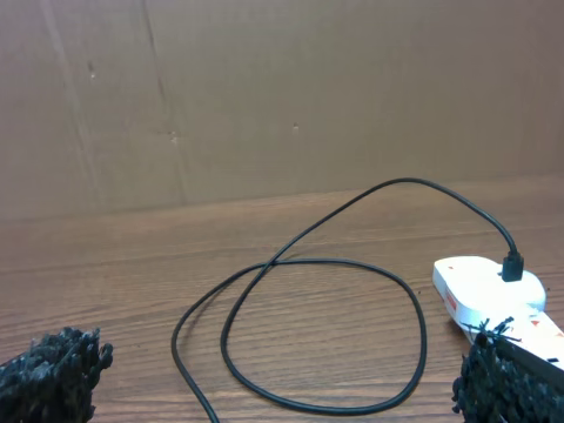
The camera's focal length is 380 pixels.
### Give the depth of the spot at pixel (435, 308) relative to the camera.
0.361 meters

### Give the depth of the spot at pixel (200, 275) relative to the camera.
0.456 meters

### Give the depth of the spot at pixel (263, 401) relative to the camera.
0.294 meters

